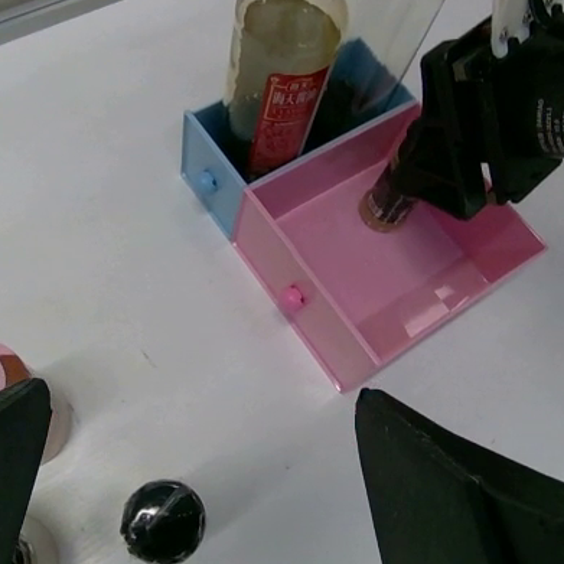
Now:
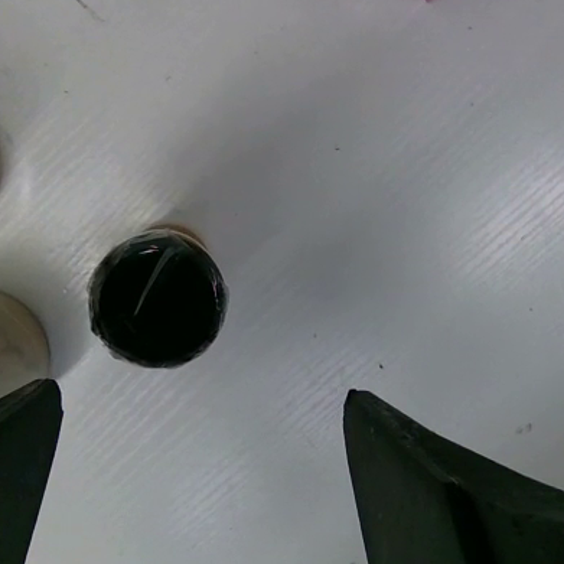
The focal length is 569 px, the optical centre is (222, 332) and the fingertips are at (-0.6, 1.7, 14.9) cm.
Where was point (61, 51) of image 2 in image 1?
[126, 378]
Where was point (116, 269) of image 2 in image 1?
[145, 494]
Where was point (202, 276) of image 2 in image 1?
[195, 507]
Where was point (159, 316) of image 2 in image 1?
[164, 527]
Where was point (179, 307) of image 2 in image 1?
[177, 524]
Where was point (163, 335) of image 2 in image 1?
[162, 541]
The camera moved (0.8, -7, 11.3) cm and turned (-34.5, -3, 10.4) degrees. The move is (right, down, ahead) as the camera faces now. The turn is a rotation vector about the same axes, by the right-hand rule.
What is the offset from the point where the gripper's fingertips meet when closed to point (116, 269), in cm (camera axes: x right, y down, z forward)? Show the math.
In image 1: (145, 494)
Lens distortion: small
With the camera's turn undone = (145, 494) rotated by (34.5, 3, -10.4) degrees = (174, 151)
Disparity in y = 151 - 269 = -118 px
Pixels from centre = 151 - 332 = -181 px
Depth = (focal length · move down - pixels from centre · move ahead) / disparity = (569 · (-7) - (-181) · 11.3) / (-118) = (-3983 - (-2045.3)) / (-118) = -1937.7 / (-118) = 16.4 cm
Right of the camera = (x - centre x) · depth / focal length = (116 - 222) · 16.4 / 569 = -3.1 cm
Down from the camera = (y - centre y) · depth / focal length = (269 - 332) · 16.4 / 569 = -1.8 cm
From the fingertips = (right, down, depth) - fingertips = (-3.1, -1.8, 16.4) - (-0.6, 1.7, 14.9) = (-2.5, -3.5, 1.5) cm
If I closed now, would that point be between the fingertips? no
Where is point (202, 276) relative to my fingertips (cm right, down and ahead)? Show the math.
In image 1: (195, 507)
Lens distortion: small
With the camera's turn undone = (195, 507) rotated by (34.5, 3, -10.4) degrees = (226, 155)
Disparity in y = 155 - 276 = -121 px
Pixels from centre = 155 - 332 = -177 px
Depth = (focal length · move down - pixels from centre · move ahead) / disparity = (569 · (-7) - (-177) · 11.3) / (-121) = (-3983 - (-2000.1)) / (-121) = -1982.9 / (-121) = 16.4 cm
Right of the camera = (x - centre x) · depth / focal length = (202 - 222) · 16.4 / 569 = -0.6 cm
Down from the camera = (y - centre y) · depth / focal length = (276 - 332) · 16.4 / 569 = -1.6 cm
From the fingertips = (right, down, depth) - fingertips = (-0.6, -1.6, 16.4) - (-0.6, 1.7, 14.9) = (0.0, -3.3, 1.5) cm
If I closed now, would that point be between the fingertips? no
